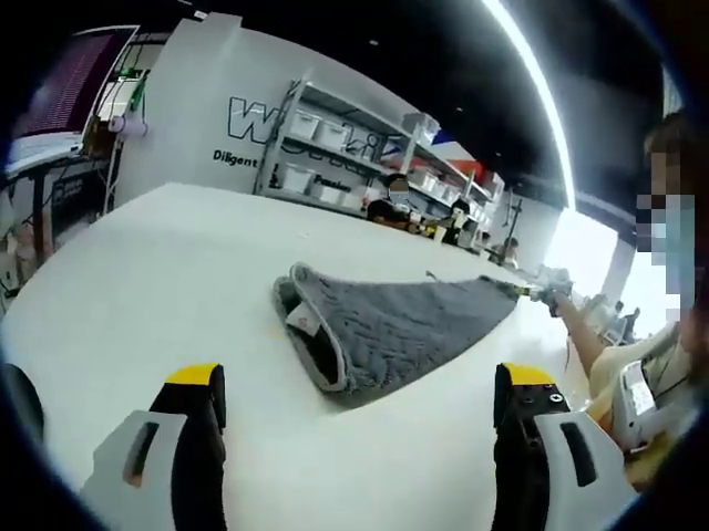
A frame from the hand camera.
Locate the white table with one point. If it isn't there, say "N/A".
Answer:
(166, 266)
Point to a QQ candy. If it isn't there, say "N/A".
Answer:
N/A
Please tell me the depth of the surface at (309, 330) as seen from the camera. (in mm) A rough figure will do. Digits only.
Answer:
182
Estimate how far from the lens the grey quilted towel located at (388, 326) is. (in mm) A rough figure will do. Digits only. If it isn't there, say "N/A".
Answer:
243
